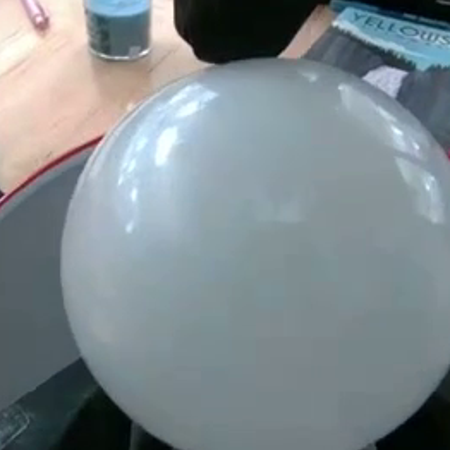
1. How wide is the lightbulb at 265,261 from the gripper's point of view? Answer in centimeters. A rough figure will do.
approximately 5 centimeters
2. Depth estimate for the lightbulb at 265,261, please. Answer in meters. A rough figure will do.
approximately 0.07 meters
